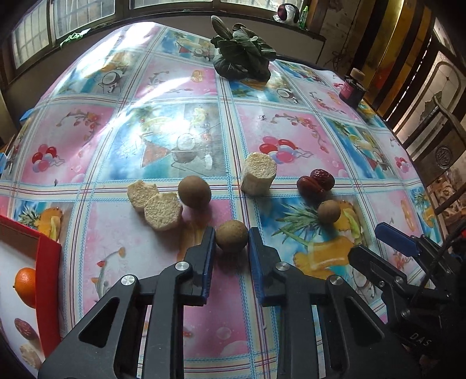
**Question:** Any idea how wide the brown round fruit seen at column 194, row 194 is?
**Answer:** 2.6 cm

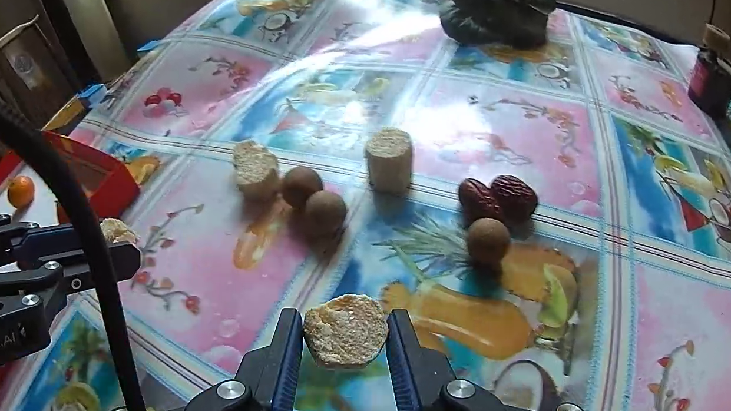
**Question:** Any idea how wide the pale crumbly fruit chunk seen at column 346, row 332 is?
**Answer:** 2.7 cm

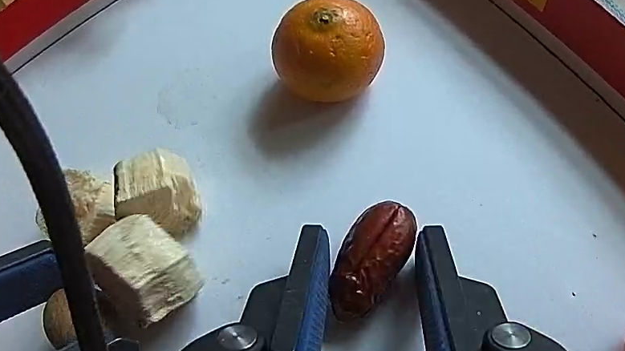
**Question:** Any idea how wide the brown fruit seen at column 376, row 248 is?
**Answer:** 1.5 cm

